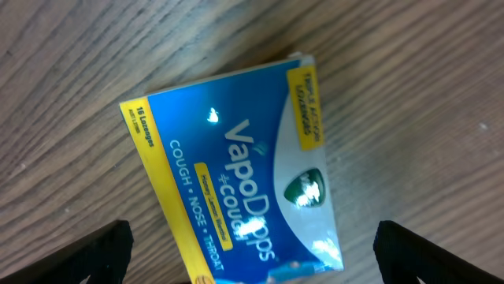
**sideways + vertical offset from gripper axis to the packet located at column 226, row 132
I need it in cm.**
left: 1.0, up: 3.0

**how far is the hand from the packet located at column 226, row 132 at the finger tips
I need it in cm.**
4.1

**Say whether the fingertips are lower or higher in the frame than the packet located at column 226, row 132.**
lower

